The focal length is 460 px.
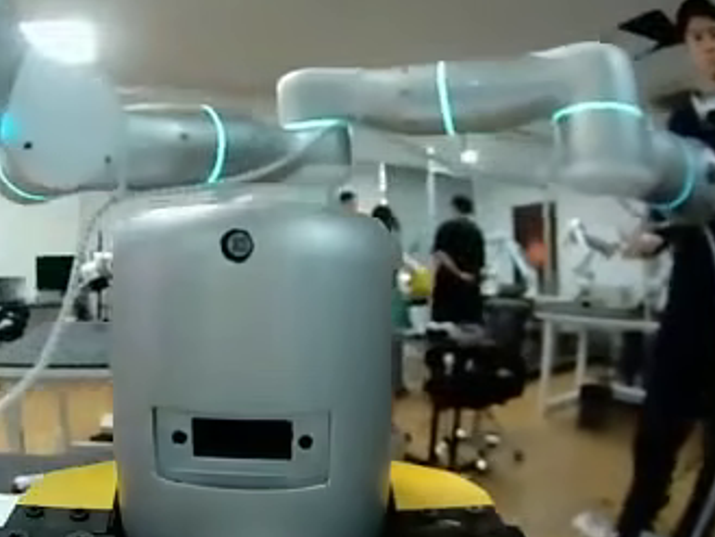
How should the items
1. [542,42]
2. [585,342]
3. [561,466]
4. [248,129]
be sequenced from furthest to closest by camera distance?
[585,342] → [542,42] → [561,466] → [248,129]

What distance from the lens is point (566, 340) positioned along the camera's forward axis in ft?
14.361

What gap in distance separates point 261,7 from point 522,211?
3.756m

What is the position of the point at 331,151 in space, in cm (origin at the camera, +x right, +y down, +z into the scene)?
(-3.0, -15.0, 57.6)

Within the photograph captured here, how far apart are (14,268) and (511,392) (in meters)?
4.423

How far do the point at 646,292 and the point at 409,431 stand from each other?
2042mm

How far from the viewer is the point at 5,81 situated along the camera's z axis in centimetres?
21.9

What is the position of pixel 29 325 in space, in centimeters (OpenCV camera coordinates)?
(-294.6, 53.2, 339.0)

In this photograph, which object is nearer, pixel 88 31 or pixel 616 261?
pixel 88 31

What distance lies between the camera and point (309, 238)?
6.7cm

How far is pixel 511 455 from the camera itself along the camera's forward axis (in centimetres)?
237.0

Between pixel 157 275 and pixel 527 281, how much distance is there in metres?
5.066

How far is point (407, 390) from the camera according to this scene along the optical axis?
3765 mm

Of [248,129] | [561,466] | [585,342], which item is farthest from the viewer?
[585,342]

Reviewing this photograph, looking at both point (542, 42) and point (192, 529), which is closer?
point (192, 529)

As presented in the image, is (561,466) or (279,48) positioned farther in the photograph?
(279,48)

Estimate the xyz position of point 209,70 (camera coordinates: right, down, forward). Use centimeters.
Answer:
(-111.0, -157.8, 326.3)

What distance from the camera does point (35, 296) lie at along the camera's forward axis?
364.4cm

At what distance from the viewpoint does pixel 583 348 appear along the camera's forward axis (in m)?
3.279

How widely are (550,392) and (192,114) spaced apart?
147.39 inches

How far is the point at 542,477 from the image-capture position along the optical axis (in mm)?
2044

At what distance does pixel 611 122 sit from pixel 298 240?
20.92 inches

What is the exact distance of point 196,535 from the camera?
62mm
